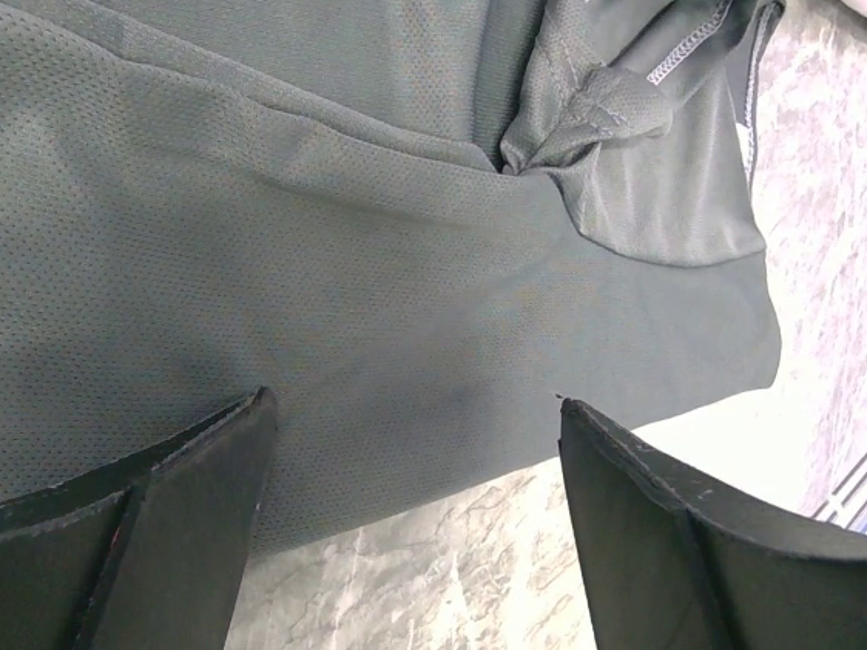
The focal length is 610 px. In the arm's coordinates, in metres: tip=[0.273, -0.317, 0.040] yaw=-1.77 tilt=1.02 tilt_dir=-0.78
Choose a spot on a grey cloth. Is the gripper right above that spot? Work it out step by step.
Grey cloth: at (229, 182)
Going straight down, the gripper lands at: (354, 394)
Error right in the picture: about -0.035 m
Error up in the picture: about 0.054 m
Picture right, in the arm's axes = (cos(yaw), sin(yaw)) = (cos(-1.77), sin(-1.77)) = (-0.198, -0.980)
Picture up, in the arm's axes = (-sin(yaw), cos(yaw)) = (0.980, -0.198)
Move = error right * picture right + error up * picture up = -0.035 * (-0.198, -0.980) + 0.054 * (0.980, -0.198) = (0.060, 0.024) m
Goal = tip + move = (0.273, -0.317) + (0.060, 0.024) = (0.333, -0.293) m
Distance to move = sqrt(0.060^2 + 0.024^2) = 0.065 m
Lined up (within 0.02 m)? 0.065 >= 0.02, so no
